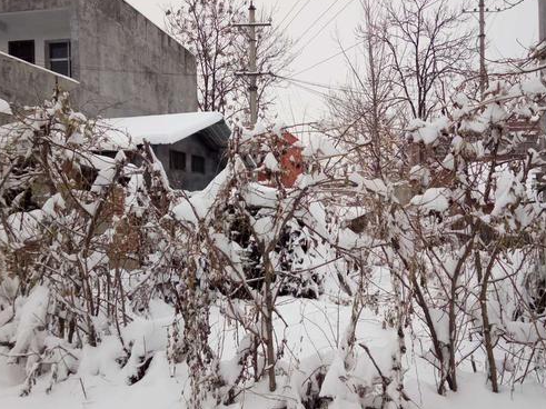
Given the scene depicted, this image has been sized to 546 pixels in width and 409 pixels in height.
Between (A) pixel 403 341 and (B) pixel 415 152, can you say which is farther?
(B) pixel 415 152

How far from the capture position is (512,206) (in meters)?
2.31

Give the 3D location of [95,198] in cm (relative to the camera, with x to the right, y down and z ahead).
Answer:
(-138, -5, 363)

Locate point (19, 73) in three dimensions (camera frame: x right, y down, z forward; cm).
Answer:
(-594, -306, 1107)

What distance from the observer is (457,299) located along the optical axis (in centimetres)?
277

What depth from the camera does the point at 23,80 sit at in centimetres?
1118

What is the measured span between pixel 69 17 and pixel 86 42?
3.27 feet

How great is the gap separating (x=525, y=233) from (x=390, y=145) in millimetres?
954

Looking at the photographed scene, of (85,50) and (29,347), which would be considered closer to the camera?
(29,347)

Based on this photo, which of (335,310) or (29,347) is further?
(335,310)

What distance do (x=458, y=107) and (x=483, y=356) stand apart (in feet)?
8.09

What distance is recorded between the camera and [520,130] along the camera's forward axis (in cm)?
269

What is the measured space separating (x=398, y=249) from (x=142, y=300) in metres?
2.70

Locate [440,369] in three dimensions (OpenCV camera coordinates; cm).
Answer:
(97, 95, 258)

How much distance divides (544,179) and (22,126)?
374 cm

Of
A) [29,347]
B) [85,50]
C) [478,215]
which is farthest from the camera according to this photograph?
[85,50]

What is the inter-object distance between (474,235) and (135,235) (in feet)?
8.25

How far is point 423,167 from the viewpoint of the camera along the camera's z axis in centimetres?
256

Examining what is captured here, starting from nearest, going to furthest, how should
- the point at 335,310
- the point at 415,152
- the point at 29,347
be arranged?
the point at 415,152, the point at 29,347, the point at 335,310

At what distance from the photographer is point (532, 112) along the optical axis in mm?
2420

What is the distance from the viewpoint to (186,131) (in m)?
11.7

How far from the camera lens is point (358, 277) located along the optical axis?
116 inches

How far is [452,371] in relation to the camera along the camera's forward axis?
102 inches
